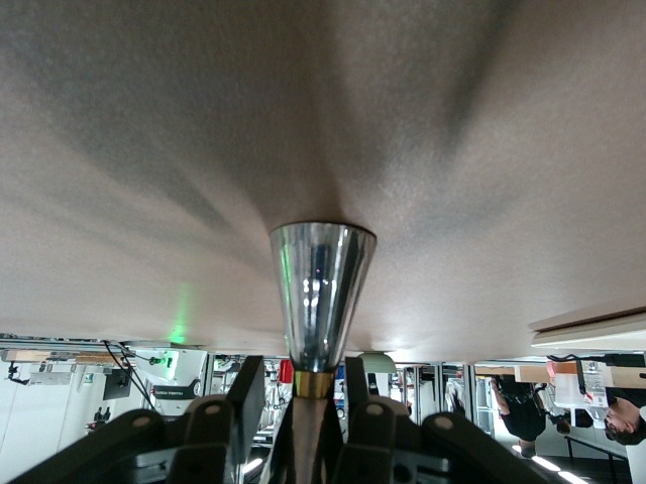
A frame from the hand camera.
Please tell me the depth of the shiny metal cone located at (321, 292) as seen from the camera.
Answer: 0.135 m.
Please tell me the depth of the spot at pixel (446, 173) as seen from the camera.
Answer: 0.098 m.
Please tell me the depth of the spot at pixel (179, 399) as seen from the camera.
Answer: 1.088 m.
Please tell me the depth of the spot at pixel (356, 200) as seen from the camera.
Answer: 0.114 m.
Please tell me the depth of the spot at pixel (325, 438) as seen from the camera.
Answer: 0.121 m.
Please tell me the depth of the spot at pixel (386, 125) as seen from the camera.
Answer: 0.079 m.
